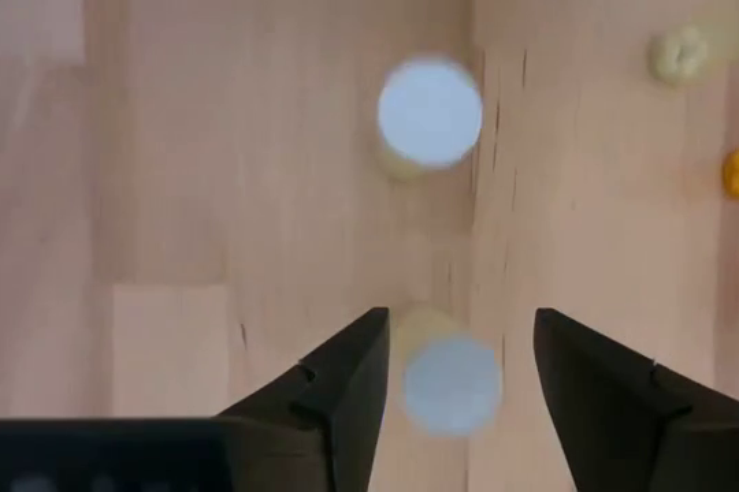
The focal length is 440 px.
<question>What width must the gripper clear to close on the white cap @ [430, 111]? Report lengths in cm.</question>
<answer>3.0 cm</answer>
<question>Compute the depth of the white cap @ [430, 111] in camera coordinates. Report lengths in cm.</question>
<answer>12.9 cm</answer>
